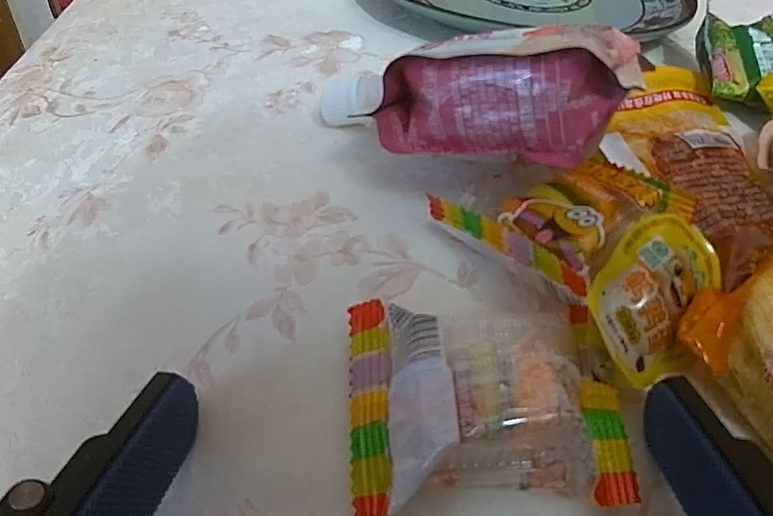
Query: Is the pink spouted pouch narrow enough for the jaws at an opening of 5 cm? Answer in JSON.
Result: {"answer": true}
Query: Tell me which way the pink spouted pouch should move sideways to be centred in the frame. Answer in JSON.
Result: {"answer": "left"}
